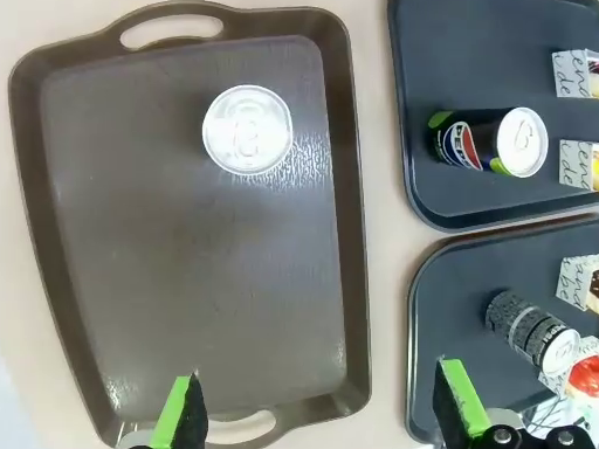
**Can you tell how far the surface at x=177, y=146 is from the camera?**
342 mm

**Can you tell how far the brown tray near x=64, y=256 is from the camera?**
341 mm

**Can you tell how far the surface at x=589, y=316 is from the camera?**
495 mm

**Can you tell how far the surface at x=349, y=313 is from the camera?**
406 mm

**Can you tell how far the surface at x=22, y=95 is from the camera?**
293 mm

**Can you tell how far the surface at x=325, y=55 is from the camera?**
349 mm

